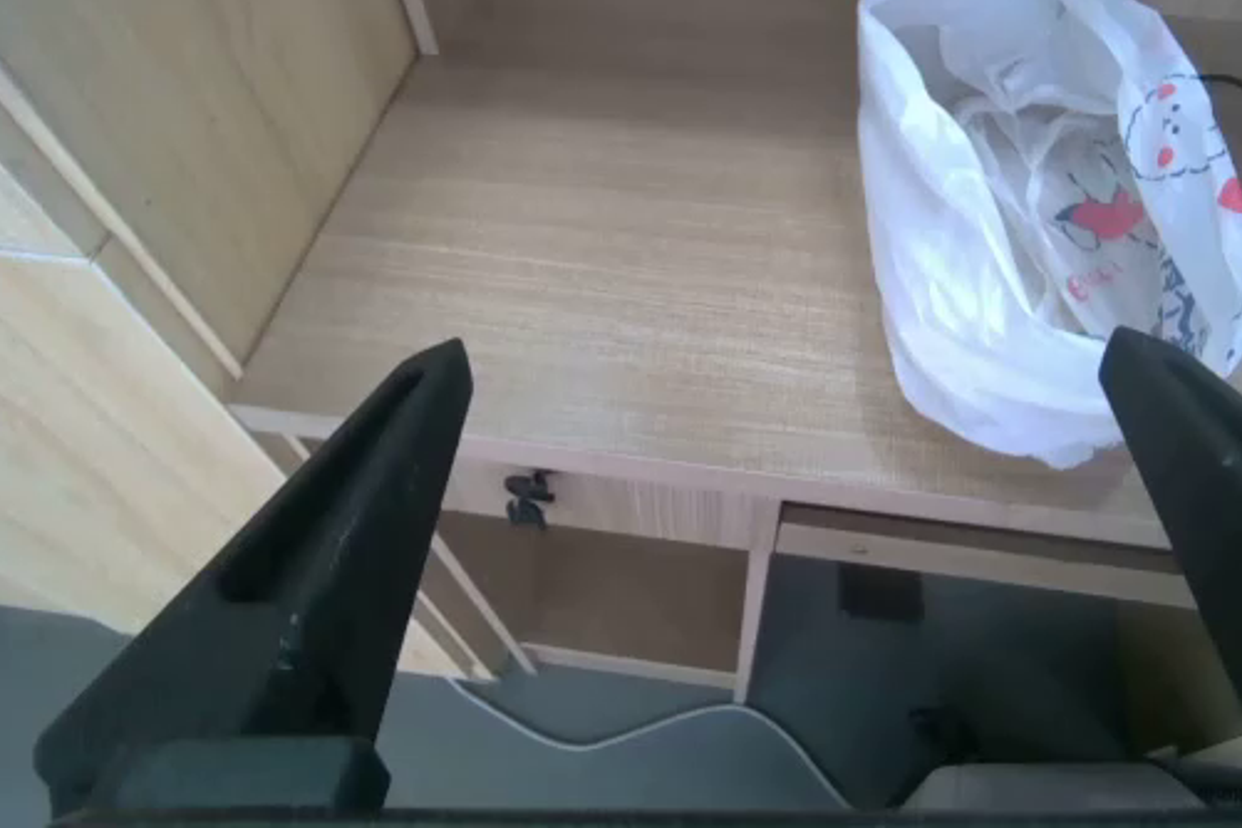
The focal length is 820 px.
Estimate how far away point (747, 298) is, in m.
0.490
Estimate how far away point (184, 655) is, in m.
0.077
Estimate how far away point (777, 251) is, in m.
0.512
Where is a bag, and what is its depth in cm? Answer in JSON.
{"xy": [1002, 360], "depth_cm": 37.5}
